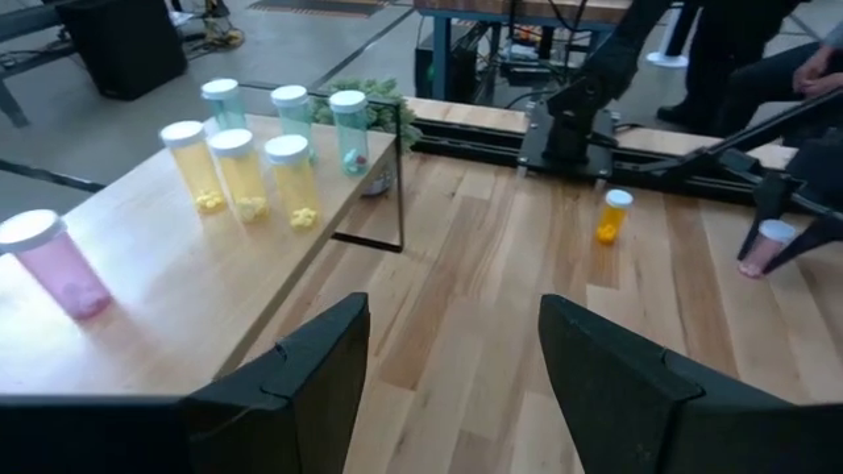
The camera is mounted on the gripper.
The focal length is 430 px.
Looking down from my wrist, is the yellow bottle at (x=182, y=133) off to my left?
[A] No
[B] Yes
-> [B]
how far do I still have to push forward to be even with the yellow bottle at (x=182, y=133)
[A] 193 mm
[B] 90 mm
-> [A]
In the direction the gripper is pointing, how far off is the pink bottle at (x=36, y=241)?
[A] 155 mm
[B] 60 mm
[C] 96 mm
[D] 37 mm
-> [C]
How far left or right of the fingertips is the pink bottle at (x=36, y=241)?
[A] right 200 mm
[B] left 200 mm
-> [B]
Vertical misalignment, gripper frame, to the yellow bottle at (x=182, y=133): how much and which way?
[A] up 26 mm
[B] down 26 mm
-> [A]
